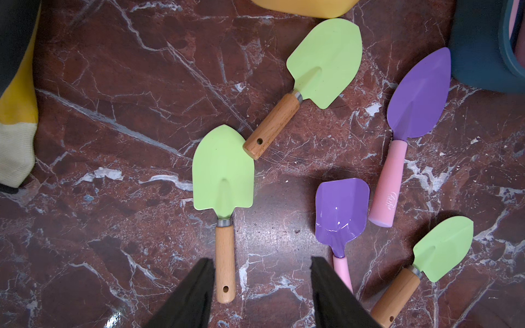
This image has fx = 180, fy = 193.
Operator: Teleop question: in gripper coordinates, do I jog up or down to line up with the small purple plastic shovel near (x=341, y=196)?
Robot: Down.
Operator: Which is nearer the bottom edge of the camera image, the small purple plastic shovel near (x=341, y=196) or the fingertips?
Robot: The fingertips.
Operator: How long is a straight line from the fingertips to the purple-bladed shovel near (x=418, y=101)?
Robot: 27.5 centimeters.
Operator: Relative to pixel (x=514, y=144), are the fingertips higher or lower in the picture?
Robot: Lower.
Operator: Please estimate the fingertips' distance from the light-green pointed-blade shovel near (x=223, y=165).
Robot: 14.6 centimeters.
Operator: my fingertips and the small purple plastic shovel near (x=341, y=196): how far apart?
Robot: 16.6 centimeters.
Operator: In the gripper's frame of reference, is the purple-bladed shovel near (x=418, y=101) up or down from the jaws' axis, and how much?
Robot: Up 4.8 centimeters.
